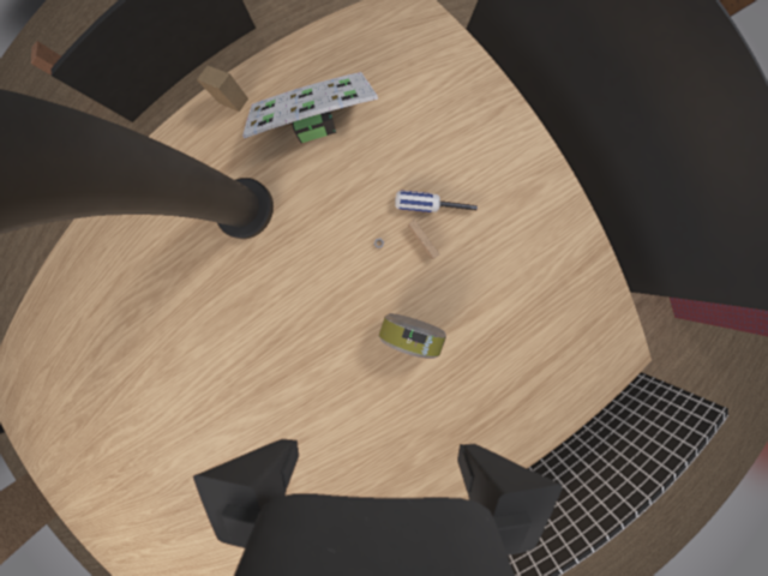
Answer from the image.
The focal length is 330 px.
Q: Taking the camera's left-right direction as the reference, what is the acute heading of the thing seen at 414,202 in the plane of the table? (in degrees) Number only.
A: 4
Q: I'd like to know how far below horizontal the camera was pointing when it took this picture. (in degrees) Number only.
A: 86
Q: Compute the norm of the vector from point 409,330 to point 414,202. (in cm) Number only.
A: 17.2
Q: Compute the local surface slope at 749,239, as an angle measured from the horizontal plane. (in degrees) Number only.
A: 90
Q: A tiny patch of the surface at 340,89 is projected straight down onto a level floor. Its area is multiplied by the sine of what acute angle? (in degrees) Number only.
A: 51
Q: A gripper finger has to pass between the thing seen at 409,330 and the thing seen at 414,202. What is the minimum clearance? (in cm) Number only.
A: 14.2
